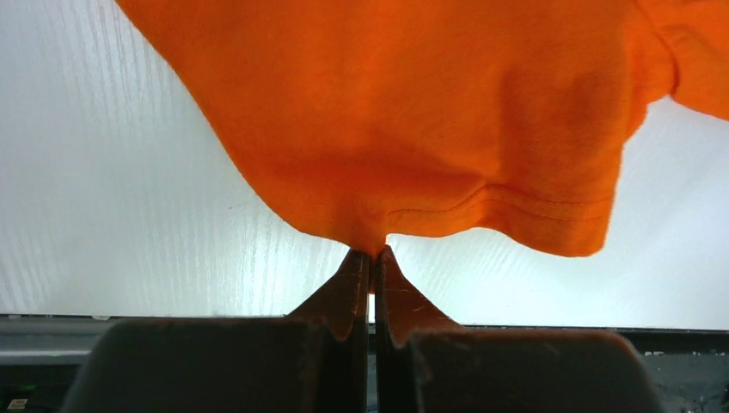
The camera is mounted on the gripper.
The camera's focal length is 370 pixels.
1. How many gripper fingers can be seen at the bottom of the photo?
Two gripper fingers can be seen.
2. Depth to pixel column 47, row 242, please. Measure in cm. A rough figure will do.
14 cm.
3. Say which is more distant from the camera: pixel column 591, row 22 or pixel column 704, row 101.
Pixel column 704, row 101.
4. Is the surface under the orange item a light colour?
Yes, it's whitish.
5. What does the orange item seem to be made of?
It seems to be made of soft fabric.
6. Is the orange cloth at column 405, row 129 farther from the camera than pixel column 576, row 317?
Nope.
